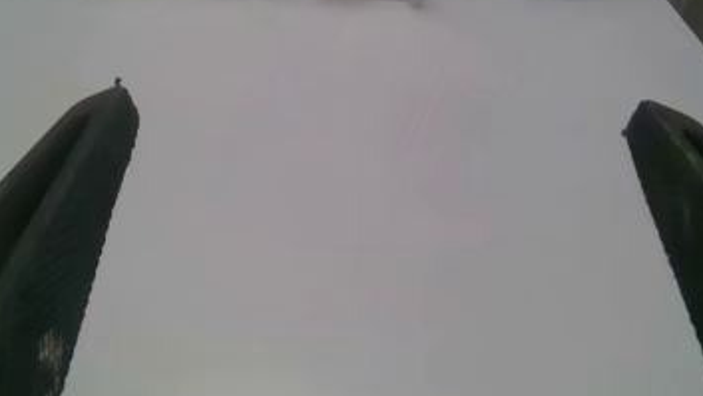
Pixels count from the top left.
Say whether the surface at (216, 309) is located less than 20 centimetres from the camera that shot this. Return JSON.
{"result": false}
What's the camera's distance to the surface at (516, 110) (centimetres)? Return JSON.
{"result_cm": 38.1}
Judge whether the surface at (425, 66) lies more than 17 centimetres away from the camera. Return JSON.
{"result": true}
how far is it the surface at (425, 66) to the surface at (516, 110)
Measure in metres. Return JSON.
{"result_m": 0.065}
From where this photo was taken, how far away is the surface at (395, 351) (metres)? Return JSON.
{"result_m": 0.261}
